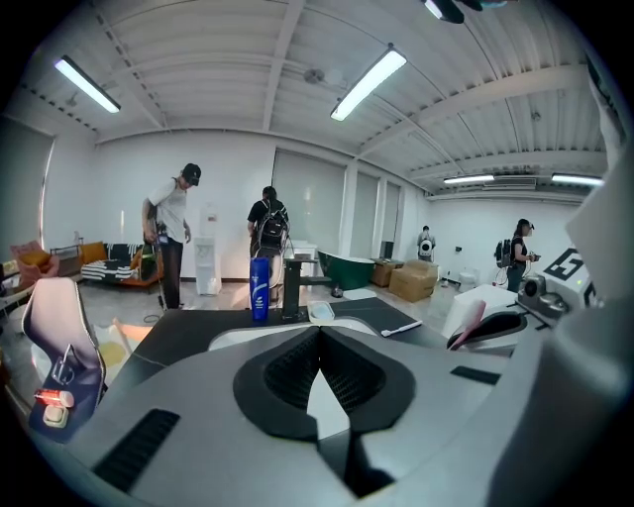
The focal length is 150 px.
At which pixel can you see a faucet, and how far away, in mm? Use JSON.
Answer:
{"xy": [289, 288], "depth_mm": 425}

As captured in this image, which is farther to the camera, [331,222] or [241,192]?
[331,222]

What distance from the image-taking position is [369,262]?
2847 mm

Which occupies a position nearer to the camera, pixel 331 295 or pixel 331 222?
pixel 331 295

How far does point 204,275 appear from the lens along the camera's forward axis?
71.49 inches

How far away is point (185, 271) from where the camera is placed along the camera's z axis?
81.89 inches

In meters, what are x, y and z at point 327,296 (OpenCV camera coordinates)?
(0.150, 0.717, 2.384)

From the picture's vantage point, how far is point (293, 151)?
2.537 meters

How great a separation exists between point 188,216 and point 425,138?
427.2 centimetres

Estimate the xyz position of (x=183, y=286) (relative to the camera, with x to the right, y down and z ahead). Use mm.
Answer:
(-2186, 554, 1927)

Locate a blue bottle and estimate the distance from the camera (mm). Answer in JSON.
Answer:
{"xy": [260, 290], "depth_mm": 397}

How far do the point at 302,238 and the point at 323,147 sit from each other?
76.51 inches

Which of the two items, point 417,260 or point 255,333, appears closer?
point 255,333

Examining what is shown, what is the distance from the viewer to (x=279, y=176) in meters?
2.589

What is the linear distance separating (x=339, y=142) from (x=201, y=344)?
340.7 centimetres

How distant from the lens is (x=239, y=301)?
1.881 m

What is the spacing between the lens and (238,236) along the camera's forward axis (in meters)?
2.408

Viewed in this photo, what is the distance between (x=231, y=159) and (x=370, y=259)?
3.440 m

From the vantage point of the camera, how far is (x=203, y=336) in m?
0.299
